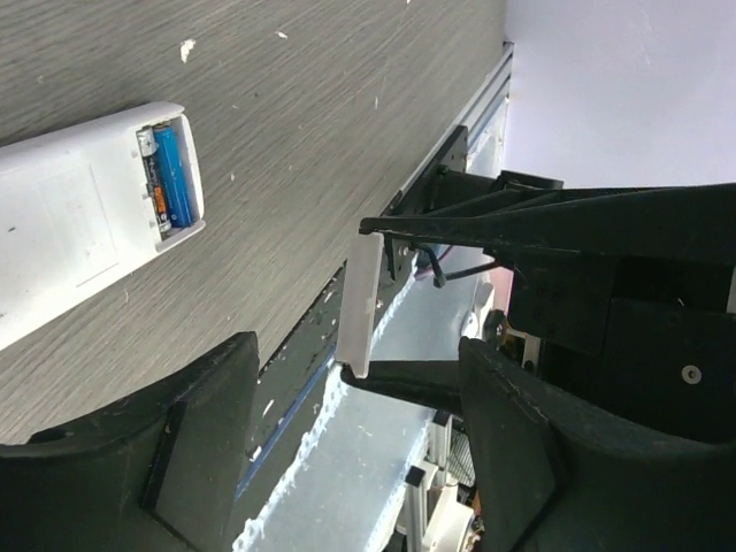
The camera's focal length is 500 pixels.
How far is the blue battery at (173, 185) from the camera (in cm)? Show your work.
True size ~ 4.2 cm
Opposite edges: (162, 124), (182, 227)
Size in the image = sqrt((182 - 162)**2 + (227 - 124)**2) = 105 px
Distance from the camera = focal length * true size / size in the image = 500 * 4.2 / 105 = 20.0 cm
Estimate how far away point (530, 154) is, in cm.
76.1
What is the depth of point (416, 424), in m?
0.757
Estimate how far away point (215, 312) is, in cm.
26.4
